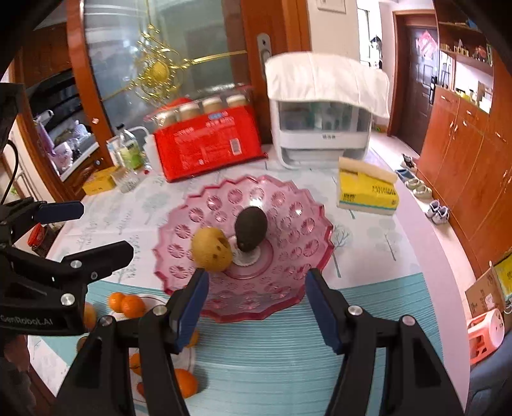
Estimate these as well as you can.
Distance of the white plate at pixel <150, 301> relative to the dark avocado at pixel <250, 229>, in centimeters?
22.0 cm
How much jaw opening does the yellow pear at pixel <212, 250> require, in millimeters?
63 mm
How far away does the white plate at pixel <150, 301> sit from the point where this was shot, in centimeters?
28.6 cm
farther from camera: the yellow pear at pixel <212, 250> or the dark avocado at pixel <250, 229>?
the dark avocado
